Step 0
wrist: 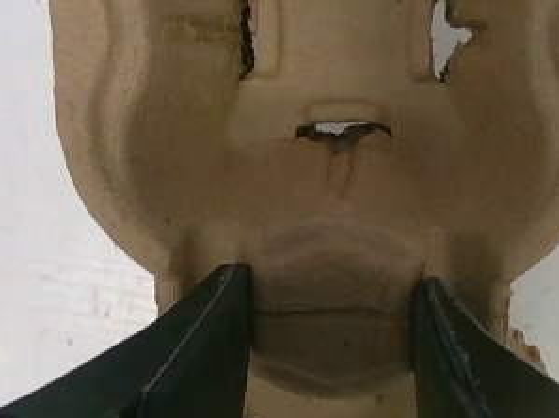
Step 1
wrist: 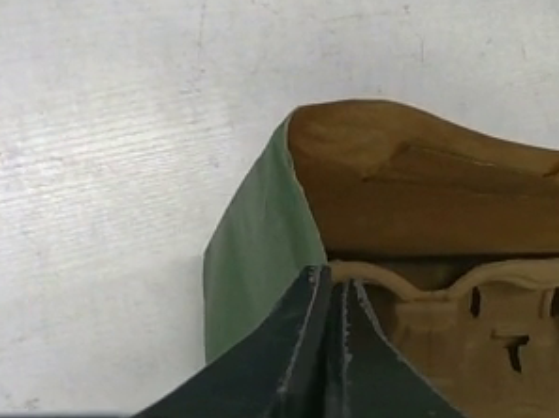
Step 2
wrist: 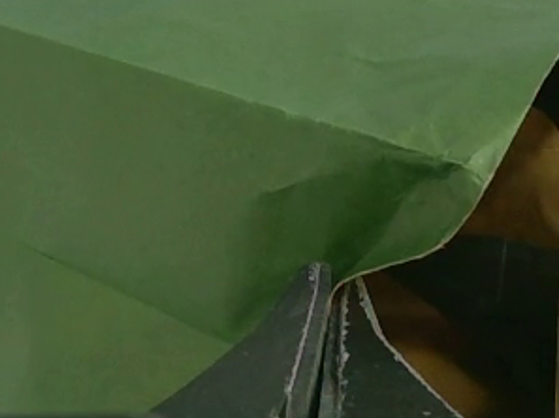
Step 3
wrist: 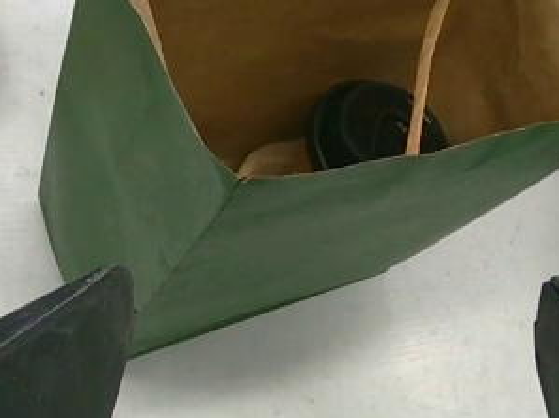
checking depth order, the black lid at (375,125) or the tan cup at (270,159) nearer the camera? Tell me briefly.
Should be the black lid.
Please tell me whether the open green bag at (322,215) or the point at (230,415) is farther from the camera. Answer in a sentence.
The point at (230,415) is deeper.
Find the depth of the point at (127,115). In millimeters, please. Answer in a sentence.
The camera is 260 mm from the point at (127,115).
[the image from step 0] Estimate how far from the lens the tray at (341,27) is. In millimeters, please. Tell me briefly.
Depth: 169 mm.
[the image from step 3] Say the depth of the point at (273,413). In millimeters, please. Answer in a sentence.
It's roughly 459 mm from the lens.
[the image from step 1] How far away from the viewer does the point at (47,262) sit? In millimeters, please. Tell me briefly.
Roughly 401 mm from the viewpoint.
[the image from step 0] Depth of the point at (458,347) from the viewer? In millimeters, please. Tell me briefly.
99 mm or so.
